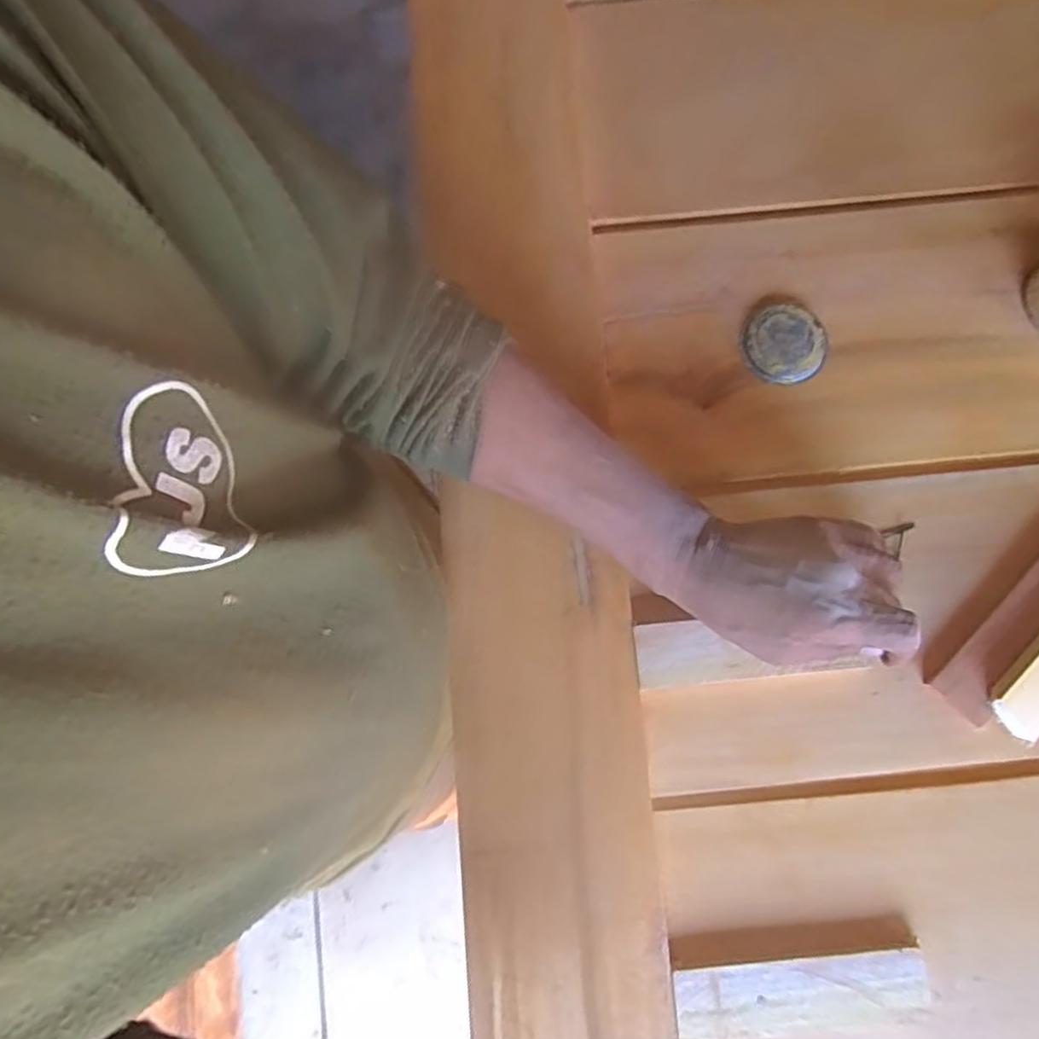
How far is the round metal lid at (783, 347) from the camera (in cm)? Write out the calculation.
Endpoints: (738, 341), (828, 341)
True size ≈ 6.6 cm
Size in pixels = 828 - 738 = 90 px
Focal length ≈ 680 px
Depth = focal length * true size / size in pixels = 680 * 6.6 / 90 = 49.9 cm
